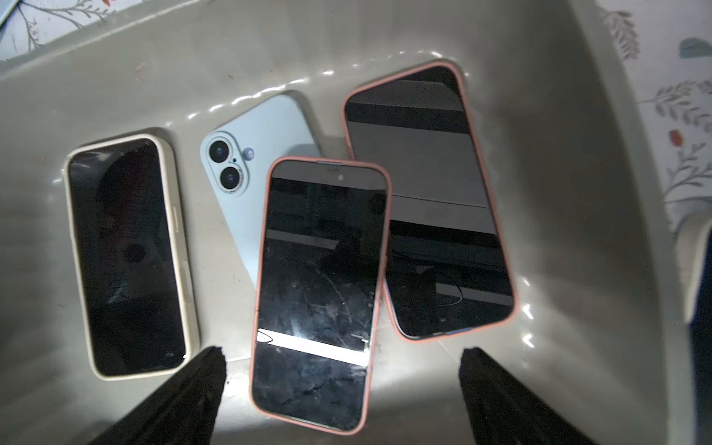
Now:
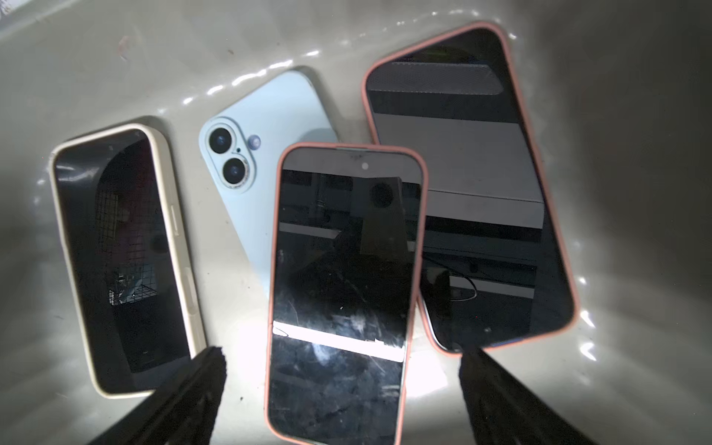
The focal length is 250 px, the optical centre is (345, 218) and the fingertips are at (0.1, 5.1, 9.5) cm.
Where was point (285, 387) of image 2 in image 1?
[268, 368]
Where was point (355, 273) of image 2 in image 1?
[331, 268]
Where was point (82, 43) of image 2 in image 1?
[106, 69]
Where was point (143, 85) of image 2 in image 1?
[154, 102]
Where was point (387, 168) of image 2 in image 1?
[358, 180]
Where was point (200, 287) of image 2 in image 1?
[195, 279]
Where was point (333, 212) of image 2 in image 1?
[327, 221]
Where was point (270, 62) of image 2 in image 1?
[265, 86]
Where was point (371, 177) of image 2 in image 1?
[345, 186]
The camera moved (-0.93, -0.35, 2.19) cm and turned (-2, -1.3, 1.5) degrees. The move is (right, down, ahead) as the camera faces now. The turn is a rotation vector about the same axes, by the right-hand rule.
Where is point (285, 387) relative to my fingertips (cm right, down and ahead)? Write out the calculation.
In image 1: (268, 368)
Lens distortion: small
Without the rotation = (268, 368) rotated by (2, 1.3, -1.5) degrees = (279, 357)
Parallax in y = 357 − 387 = -30 px
Pixels from centre = 357 − 218 = 139 px
Depth = (focal length × move down − pixels from centre × move ahead) ÷ parallax = (250 × (-0.35) − 139 × 2.19) ÷ (-30) = (-87.5 − 304.41) ÷ (-30) = -391.91 ÷ (-30) = 13.1 cm
Right of the camera ≈ -3.1 cm
Down from the camera ≈ 8.3 cm
From the fingertips = (right, down, depth) − fingertips = (-3.1, 8.3, 13.1) − (0.1, 5.1, 9.5) = (-3.2, 3.2, 3.6) cm
Would closing now pinch that exact spot? no
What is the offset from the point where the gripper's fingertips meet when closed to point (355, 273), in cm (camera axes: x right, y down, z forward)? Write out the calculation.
In image 1: (331, 268)
Lens distortion: small
Without the rotation = (331, 268) rotated by (2, 1.3, -1.5) degrees = (338, 259)
Parallax in x = 338 − 355 = -17 px
Pixels from centre = 338 − 345 = -7 px
Depth = (focal length × move right − pixels from centre × move ahead) ÷ parallax = (250 × (-0.93) − (-7) × 2.19) ÷ (-17) = (-232.5 − (-15.33)) ÷ (-17) = -217.17 ÷ (-17) = 12.8 cm
Right of the camera ≈ 0.5 cm
Down from the camera ≈ 2.6 cm
From the fingertips = (right, down, depth) − fingertips = (0.5, 2.6, 12.8) − (0.1, 5.1, 9.5) = (0.4, -2.5, 3.3) cm
Would closing now pinch that exact spot? no
